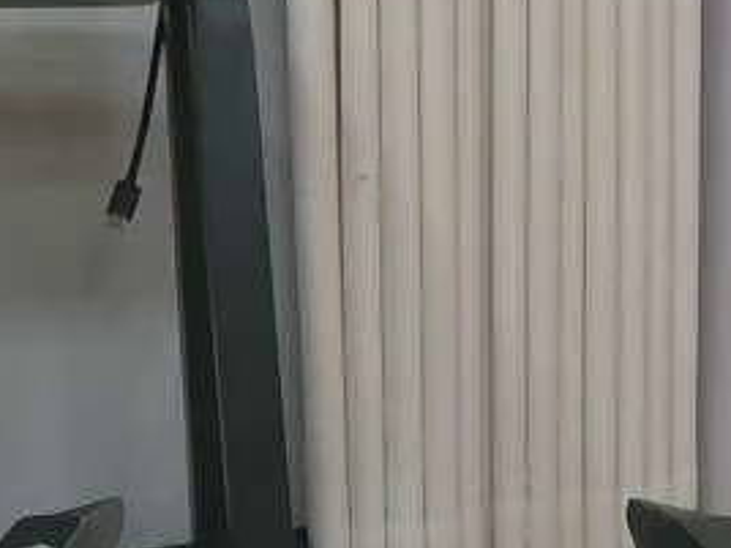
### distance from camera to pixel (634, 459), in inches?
38.4 in.

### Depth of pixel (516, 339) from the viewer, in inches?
36.3 in.

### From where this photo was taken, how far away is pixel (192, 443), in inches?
34.0 in.

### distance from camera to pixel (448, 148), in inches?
34.5 in.

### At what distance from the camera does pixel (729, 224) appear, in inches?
37.8 in.

